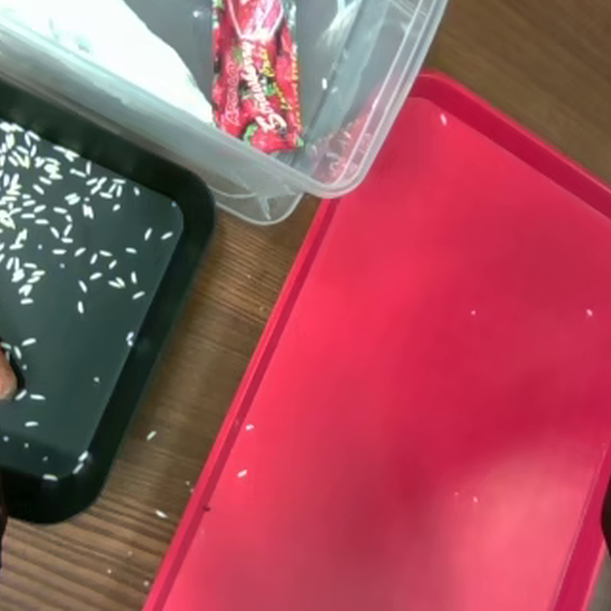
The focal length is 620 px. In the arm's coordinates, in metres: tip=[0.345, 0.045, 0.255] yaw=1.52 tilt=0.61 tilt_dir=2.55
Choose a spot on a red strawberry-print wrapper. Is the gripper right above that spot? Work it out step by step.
Red strawberry-print wrapper: pixel (254, 94)
Where the gripper would land: (144, 355)
Gap right in the picture ≈ 0.058 m
Gap up in the picture ≈ 0.149 m
Picture right, in the arm's axes = (cos(yaw), sin(yaw)) = (cos(1.52), sin(1.52)) = (0.051, 0.999)
Picture up, in the arm's axes = (-sin(yaw), cos(yaw)) = (-0.999, 0.051)
Move = gap right × picture right + gap up × picture up = 0.058 × (0.051, 0.999) + 0.149 × (-0.999, 0.051) = (-0.146, 0.066) m
Goal = tip + move = (0.345, 0.045) + (-0.146, 0.066) = (0.199, 0.111) m
Distance to move = √((-0.146)² + 0.066²) = 0.160 m
Lined up (within 0.02 m)? 0.160 ≥ 0.02, so no
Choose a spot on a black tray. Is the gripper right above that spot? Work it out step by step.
Black tray: pixel (98, 369)
Where the gripper would land: (144, 355)
Gap right in the picture ≈ -0.023 m
Gap up in the picture ≈ -0.008 m
Picture right, in the arm's axes = (cos(yaw), sin(yaw)) = (cos(1.52), sin(1.52)) = (0.051, 0.999)
Picture up, in the arm's axes = (-sin(yaw), cos(yaw)) = (-0.999, 0.051)
Move = gap right × picture right + gap up × picture up = -0.023 × (0.051, 0.999) + (-0.008) × (-0.999, 0.051) = (0.007, -0.023) m
Goal = tip + move = (0.345, 0.045) + (0.007, -0.023) = (0.352, 0.022) m
Distance to move = √(0.007² + (-0.023)²) = 0.024 m
Lined up (within 0.02 m)? 0.024 ≥ 0.02, so no
